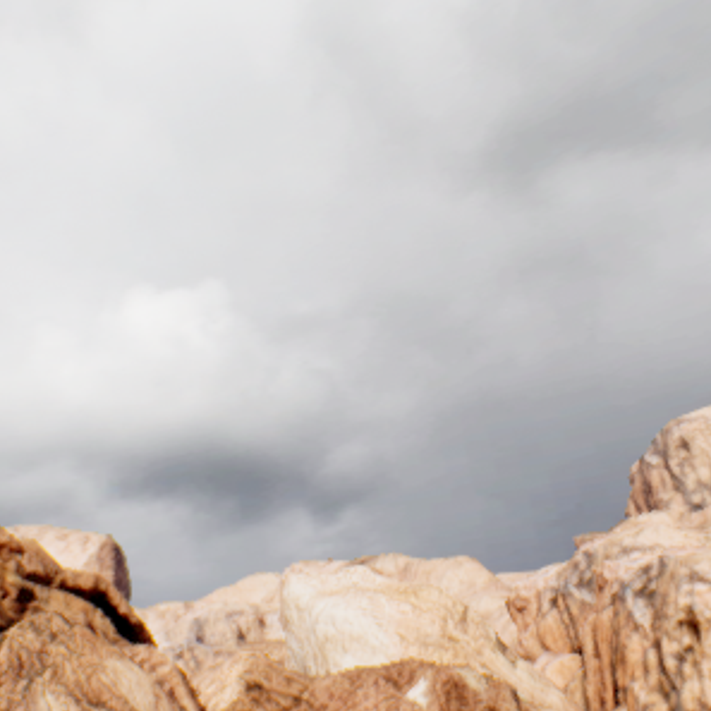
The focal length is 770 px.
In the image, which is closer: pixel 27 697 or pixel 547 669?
pixel 27 697

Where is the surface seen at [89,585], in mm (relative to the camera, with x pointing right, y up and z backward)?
(-16148, -13886, -53218)

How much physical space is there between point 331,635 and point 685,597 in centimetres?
2932

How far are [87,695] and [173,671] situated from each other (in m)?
10.4

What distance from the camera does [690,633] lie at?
207 feet

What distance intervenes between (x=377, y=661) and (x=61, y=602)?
70.5 feet

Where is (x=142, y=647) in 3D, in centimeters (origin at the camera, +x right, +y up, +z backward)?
(-1235, -1717, -5152)

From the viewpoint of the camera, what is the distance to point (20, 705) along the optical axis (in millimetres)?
39042

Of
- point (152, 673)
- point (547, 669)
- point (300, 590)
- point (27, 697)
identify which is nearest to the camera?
point (27, 697)

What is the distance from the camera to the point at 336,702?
157ft

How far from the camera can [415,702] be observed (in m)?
46.3

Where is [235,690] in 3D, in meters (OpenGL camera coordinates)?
(-9.59, -28.44, -73.55)

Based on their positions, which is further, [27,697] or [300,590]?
[300,590]

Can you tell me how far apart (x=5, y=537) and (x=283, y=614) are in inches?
1016

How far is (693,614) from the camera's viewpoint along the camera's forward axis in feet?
208

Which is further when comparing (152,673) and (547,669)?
(547,669)

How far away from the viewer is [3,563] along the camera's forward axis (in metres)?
48.0

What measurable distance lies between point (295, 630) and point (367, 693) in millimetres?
17691

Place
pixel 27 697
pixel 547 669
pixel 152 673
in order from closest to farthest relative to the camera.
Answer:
pixel 27 697, pixel 152 673, pixel 547 669

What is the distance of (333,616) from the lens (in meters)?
60.2

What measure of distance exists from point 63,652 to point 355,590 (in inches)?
1008

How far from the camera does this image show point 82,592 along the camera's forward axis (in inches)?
2081

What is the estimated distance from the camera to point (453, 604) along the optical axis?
60238 millimetres
